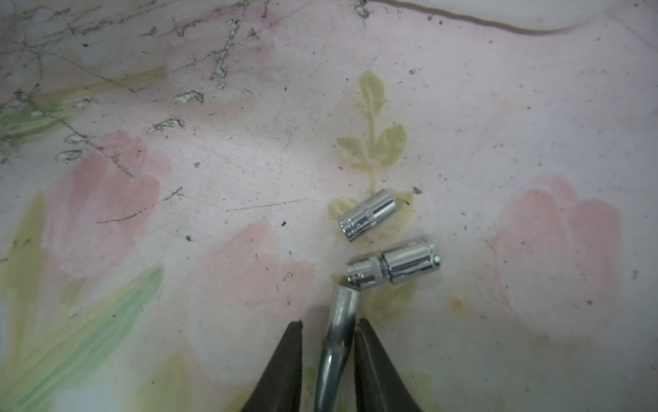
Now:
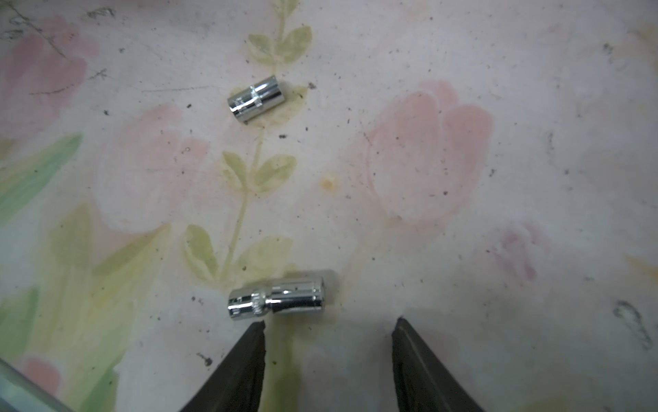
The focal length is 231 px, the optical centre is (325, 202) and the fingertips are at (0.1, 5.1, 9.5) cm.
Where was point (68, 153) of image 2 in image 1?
[149, 290]
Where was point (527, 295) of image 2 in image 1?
out of view
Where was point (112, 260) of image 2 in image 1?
out of view
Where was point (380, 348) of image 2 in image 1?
out of view
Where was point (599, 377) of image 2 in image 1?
out of view
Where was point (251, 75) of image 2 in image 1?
[348, 183]
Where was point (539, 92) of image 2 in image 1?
out of view
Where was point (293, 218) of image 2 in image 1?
[426, 348]
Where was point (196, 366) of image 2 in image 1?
out of view
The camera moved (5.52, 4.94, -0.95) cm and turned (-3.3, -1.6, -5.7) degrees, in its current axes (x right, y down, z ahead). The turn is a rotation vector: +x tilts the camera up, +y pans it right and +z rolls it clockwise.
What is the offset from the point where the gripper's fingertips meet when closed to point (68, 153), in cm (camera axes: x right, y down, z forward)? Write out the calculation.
In image 1: (149, 290)
Lens distortion: small, but non-square pixels can throw off triangulation
Depth by eye ≈ 12.5 cm
Right of the camera ≈ -14.0 cm
Down from the camera ≈ -2.5 cm
From the fingertips = (right, down, depth) - fingertips = (-14.0, -2.5, 12.5) - (0.1, 5.1, 9.5) = (-14.1, -7.6, 3.0) cm
Between the fingers? no
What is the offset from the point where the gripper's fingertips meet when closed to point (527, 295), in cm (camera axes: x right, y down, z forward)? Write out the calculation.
In image 1: out of view, so can't triangulate
Depth by eye ≈ 9.7 cm
Right of the camera ≈ 8.5 cm
Down from the camera ≈ 3.6 cm
From the fingertips = (right, down, depth) - fingertips = (8.5, 3.6, 9.7) - (0.1, 5.1, 9.5) = (8.4, -1.5, 0.2) cm
Between the fingers? no
